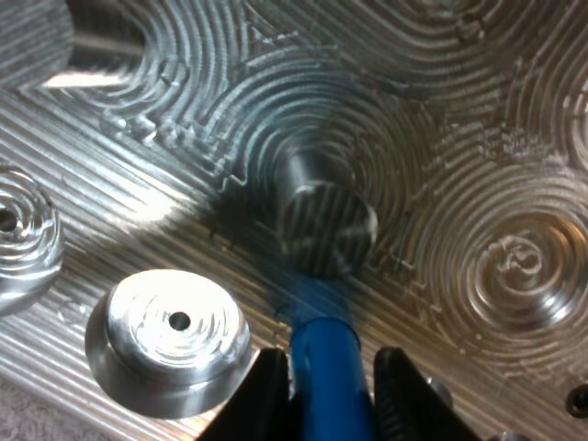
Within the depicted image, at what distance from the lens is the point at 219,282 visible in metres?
0.14

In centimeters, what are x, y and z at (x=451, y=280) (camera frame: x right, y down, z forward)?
(3.8, 1.3, 14.2)

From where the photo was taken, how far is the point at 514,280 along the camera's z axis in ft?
0.47

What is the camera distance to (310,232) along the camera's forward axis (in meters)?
0.09

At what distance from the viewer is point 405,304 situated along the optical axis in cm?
14.3

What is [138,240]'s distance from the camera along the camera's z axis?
0.442ft

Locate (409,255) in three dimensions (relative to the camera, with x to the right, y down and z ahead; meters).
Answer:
(0.027, 0.007, 0.140)

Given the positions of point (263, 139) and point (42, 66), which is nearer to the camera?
point (42, 66)

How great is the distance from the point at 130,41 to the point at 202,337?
7.2cm

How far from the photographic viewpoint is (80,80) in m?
0.12

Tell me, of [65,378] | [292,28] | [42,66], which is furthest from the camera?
[65,378]

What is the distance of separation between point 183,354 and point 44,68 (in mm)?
84

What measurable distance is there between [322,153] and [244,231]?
26 millimetres

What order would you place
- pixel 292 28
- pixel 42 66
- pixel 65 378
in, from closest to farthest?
pixel 42 66 < pixel 292 28 < pixel 65 378

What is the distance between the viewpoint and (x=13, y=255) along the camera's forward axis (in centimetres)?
13.5

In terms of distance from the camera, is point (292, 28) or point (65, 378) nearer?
point (292, 28)

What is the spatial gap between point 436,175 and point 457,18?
3.5 centimetres

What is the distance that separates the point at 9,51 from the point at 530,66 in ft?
0.35

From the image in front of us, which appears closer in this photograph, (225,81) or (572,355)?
(225,81)

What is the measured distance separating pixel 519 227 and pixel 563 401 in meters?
0.05

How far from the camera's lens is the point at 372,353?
14.6 centimetres

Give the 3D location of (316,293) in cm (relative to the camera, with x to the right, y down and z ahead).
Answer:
(0.4, 1.6, 14.1)

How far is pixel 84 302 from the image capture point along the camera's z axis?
0.14 m
